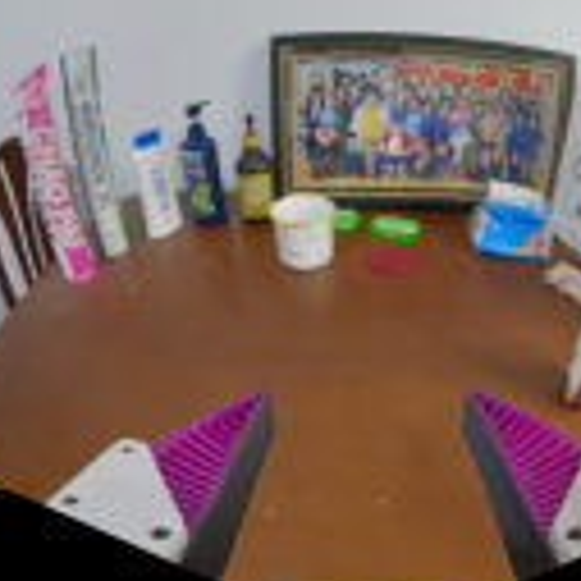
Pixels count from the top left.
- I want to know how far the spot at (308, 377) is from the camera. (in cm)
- 46.8 cm
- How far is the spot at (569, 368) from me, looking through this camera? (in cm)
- 37.0 cm
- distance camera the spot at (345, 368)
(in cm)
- 47.3 cm
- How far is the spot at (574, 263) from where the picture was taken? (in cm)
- 56.9 cm
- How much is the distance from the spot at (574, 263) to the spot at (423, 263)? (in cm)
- 28.0 cm
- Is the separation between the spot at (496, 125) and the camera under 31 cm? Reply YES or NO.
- NO
